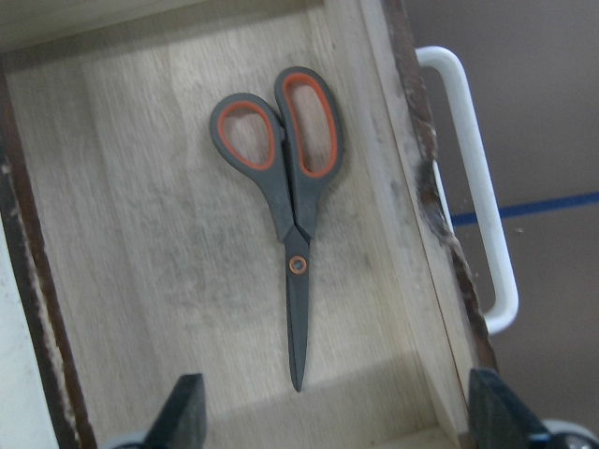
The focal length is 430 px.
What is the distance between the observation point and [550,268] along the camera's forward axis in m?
0.377

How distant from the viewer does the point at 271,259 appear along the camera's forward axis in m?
0.272

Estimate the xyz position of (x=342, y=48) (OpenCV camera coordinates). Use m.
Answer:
(0.024, -0.104, 0.255)

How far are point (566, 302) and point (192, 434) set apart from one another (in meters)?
0.363

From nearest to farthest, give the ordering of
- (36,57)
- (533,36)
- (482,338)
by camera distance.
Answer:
(482,338), (36,57), (533,36)

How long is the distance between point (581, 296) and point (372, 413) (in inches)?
9.03

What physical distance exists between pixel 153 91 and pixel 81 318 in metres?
0.145

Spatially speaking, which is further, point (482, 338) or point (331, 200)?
point (331, 200)

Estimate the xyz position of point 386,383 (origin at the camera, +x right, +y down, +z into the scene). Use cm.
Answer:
(5.5, 10.1, 27.8)

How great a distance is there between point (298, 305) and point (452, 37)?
0.875 feet

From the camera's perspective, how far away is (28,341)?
0.181m

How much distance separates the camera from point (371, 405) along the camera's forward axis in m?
0.278

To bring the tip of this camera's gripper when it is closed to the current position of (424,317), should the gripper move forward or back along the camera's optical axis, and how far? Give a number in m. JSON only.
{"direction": "forward", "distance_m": 0.098}

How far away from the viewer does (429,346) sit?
264mm

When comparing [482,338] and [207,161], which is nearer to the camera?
[482,338]

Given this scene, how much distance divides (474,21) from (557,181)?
0.501ft

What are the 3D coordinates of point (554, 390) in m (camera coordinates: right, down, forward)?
(0.225, 0.146, 0.384)

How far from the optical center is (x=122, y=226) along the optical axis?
264 millimetres

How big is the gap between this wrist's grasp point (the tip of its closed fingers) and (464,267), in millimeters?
94

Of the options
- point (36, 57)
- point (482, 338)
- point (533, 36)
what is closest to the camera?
point (482, 338)

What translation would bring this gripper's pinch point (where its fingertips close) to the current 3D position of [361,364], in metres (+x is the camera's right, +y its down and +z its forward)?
(0.027, 0.031, 0.117)

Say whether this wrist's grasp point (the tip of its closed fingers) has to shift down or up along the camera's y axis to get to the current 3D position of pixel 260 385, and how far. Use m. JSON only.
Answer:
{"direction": "down", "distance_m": 0.043}

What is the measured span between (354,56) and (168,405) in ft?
0.653

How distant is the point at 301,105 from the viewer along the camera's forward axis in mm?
270

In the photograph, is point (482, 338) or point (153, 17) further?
point (153, 17)

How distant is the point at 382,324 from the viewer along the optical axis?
0.277m

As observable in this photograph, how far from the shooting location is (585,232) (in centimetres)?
37.3
